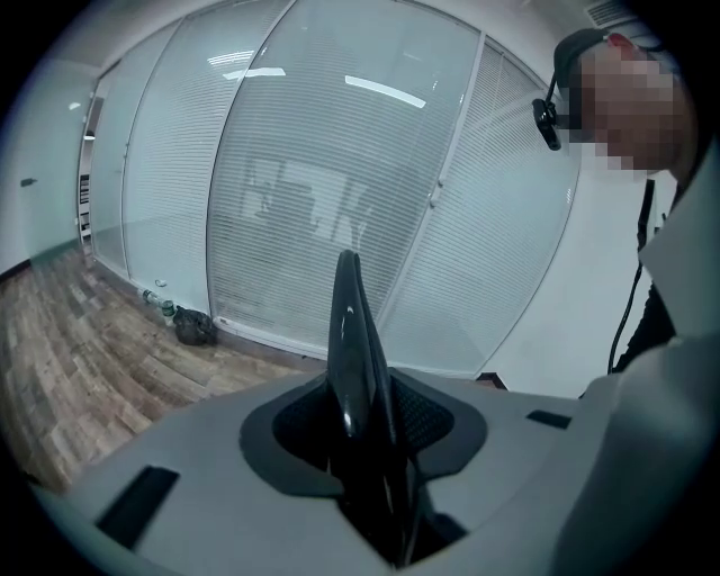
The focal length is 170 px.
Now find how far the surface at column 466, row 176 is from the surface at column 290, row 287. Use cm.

approx 109.9 cm

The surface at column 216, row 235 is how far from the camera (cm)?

76.7 cm from the camera.

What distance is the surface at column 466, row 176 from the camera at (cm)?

The depth is 68.0 cm.

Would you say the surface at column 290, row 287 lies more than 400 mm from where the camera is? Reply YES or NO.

YES.

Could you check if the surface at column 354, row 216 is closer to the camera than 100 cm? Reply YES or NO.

YES.

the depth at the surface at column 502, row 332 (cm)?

I'd say 112.5 cm.

